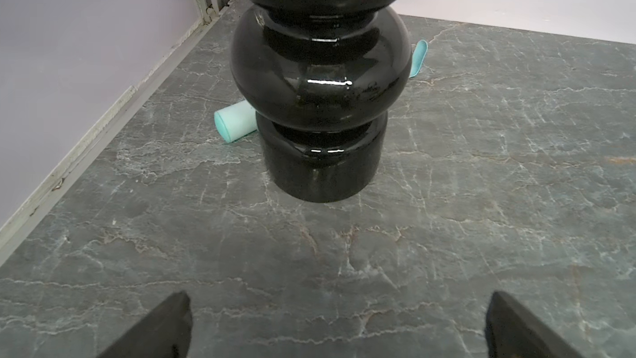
(1) I'm the arm. In my wrist camera, how far is the black vase located at (319, 74) above or below where I'm pointing in centimeters?
Solution: up by 4.7 cm
(2) sideways offset the black vase located at (319, 74) vs gripper
Report lengths in centimeters.
Solution: left by 0.7 cm
(3) Would the black vase located at (319, 74) remain out ahead of the end effector after it moves 4.2 cm forward? (yes/no)
Solution: yes
